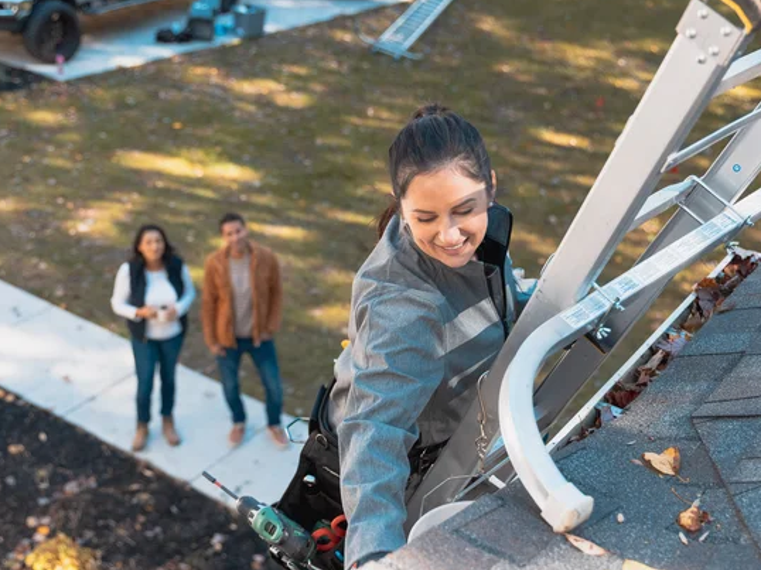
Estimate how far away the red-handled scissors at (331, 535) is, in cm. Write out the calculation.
Edge pixels: (312, 536), (346, 522)
Physical size parallel to the image plane ≈ 10.4 cm
Apparent size = sqrt((346 - 312)^2 + (536 - 522)^2) = 37 px
Focal length ≈ 960 px
Depth = focal length * physical size / apparent size = 960 * 10.4 / 37 = 269.8 cm
